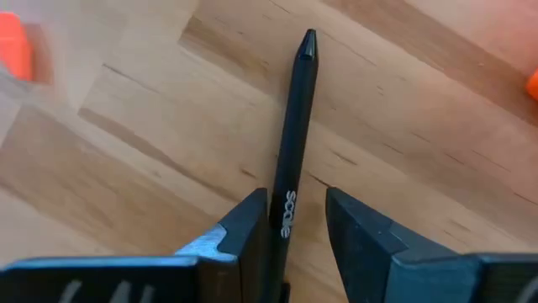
Please check if the fingers are aligned to the black pen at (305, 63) within 0.9 inches. no
How far ahead along the tool axis is the black pen from the TCP, in inches? I'd say 0.4 inches.
